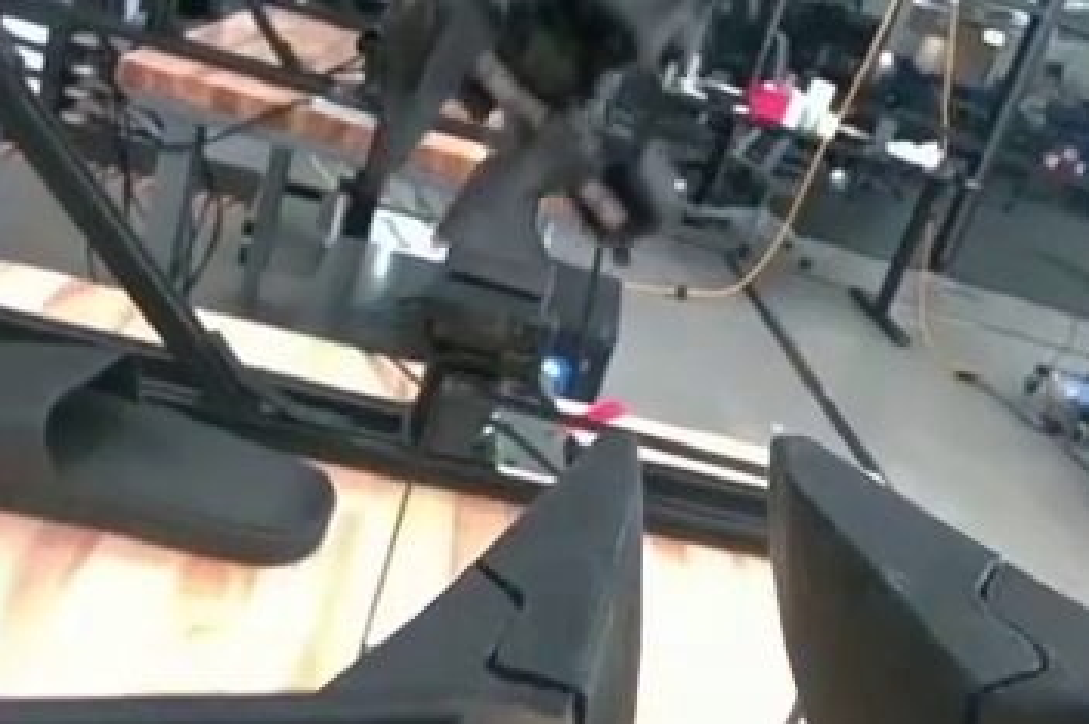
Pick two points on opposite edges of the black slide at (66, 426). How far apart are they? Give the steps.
Physical size ≈ 9.2 cm
Edges: (47, 518), (84, 348)
Apparent size = √((84 − 47)² + (518 − 348)²) = 174 px
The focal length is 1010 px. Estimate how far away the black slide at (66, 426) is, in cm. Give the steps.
Distance = focal length × physical size ÷ apparent size = 1010 × 9.2 ÷ 174 = 53.4 cm
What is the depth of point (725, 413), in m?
3.38
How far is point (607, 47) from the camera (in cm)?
42.5
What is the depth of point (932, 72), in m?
4.82
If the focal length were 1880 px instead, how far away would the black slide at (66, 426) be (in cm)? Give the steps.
Distance = focal length × physical size ÷ apparent size = 1880 × 9.2 ÷ 174 = 99.4 cm
